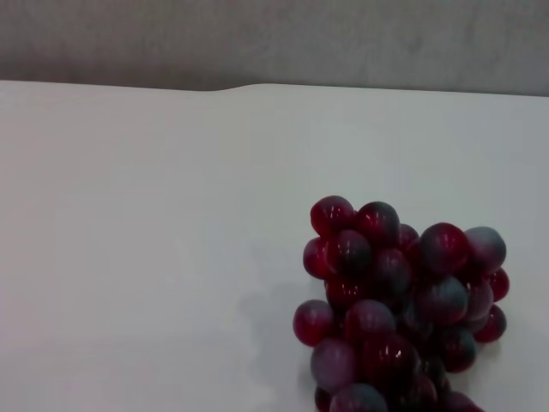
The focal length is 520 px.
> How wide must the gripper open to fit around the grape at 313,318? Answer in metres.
0.02 m
